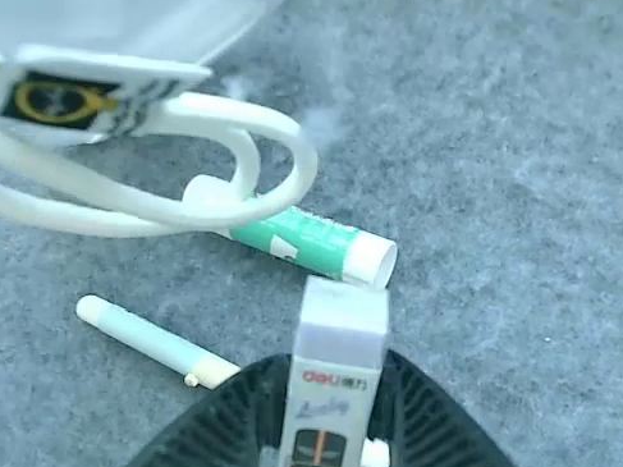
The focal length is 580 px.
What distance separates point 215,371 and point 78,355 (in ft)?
0.241

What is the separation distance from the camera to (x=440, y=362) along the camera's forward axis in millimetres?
194

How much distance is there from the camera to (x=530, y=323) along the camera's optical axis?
185 mm

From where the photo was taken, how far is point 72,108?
0.095 meters

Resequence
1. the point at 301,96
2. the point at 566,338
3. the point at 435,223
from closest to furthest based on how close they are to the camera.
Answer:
the point at 566,338 < the point at 435,223 < the point at 301,96

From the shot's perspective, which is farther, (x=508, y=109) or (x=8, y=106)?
(x=508, y=109)

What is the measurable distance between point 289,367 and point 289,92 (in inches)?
5.60

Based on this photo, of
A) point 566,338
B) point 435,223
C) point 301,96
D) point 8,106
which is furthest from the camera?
point 301,96

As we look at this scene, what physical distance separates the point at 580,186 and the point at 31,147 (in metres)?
0.160

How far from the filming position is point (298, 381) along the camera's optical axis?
0.355ft

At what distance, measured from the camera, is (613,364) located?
0.174m

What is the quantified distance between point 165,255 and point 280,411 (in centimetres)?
14.4

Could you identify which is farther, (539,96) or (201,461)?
(539,96)

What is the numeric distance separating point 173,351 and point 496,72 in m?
0.158

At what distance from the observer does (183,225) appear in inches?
5.04

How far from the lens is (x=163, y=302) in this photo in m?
0.241

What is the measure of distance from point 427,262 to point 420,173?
0.107 ft

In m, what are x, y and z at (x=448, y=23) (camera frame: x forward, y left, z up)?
(0.211, -0.050, 0.076)

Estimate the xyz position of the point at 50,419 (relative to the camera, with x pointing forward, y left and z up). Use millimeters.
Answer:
(255, 112, -80)

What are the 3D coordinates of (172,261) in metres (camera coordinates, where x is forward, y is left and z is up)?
(0.242, 0.057, -0.012)

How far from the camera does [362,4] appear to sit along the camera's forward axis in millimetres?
225

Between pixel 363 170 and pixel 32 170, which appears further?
pixel 363 170

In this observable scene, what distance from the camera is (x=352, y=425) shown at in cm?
11.0
